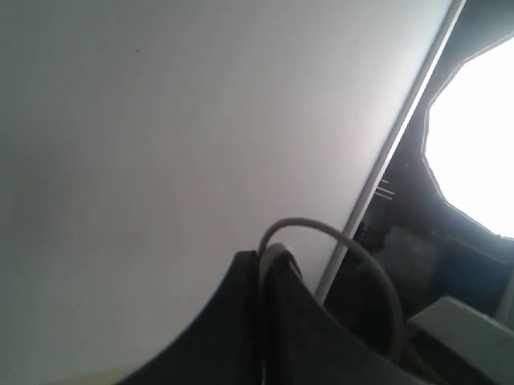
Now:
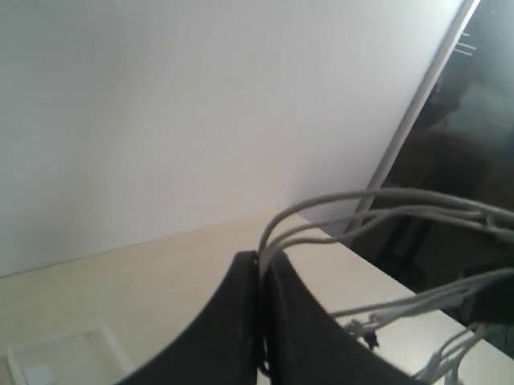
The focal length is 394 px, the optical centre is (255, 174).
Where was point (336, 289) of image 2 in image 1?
out of view
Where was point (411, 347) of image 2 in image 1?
out of view
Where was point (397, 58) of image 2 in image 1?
[326, 201]
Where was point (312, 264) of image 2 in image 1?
out of view
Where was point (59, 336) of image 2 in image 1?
out of view
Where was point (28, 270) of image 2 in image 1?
out of view
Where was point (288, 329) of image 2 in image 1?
on the gripper
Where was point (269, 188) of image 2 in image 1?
hidden
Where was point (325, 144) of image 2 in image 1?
hidden
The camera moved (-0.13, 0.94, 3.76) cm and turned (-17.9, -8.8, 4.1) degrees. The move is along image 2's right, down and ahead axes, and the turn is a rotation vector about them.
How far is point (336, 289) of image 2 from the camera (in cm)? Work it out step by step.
Match in image 1: out of view, so can't triangulate
Depth by eye ~ 79.7 cm
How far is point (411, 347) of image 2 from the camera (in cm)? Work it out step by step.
Match in image 1: out of view, so can't triangulate
Depth by eye ~ 70.7 cm
